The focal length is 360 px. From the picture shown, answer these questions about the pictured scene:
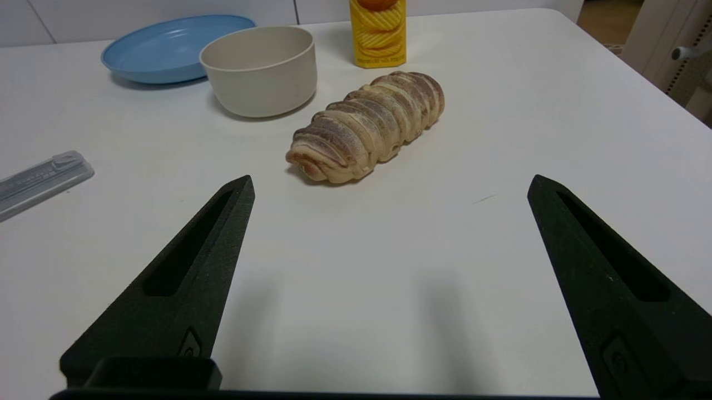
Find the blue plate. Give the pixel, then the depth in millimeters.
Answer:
[172,46], 528 millimeters

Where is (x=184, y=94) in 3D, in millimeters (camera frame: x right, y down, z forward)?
(-206, -128, 423)

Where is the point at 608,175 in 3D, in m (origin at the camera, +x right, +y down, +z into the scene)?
(0.188, -0.020, 0.270)

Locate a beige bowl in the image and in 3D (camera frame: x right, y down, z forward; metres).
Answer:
[260,70], at (-0.086, -0.116, 0.315)

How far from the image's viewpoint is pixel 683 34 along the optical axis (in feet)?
3.69

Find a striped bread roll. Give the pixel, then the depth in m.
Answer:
(366, 126), 0.269 m

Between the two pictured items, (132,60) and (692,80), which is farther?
(692,80)

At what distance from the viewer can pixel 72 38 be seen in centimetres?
59.1

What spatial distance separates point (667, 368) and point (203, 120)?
39.5cm

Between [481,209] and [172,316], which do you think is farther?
[481,209]

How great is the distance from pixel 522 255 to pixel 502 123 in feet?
0.50

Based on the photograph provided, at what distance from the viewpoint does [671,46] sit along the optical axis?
1182 millimetres

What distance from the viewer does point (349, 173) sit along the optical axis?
0.27m

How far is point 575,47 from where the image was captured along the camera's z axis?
1.445 feet

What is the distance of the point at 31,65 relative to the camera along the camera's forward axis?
52.9 cm

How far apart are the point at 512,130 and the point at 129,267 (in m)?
0.32

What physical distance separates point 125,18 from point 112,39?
49 millimetres

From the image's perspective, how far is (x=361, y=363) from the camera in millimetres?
182

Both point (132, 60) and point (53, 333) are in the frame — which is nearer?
point (53, 333)

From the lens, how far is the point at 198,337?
3.06 inches
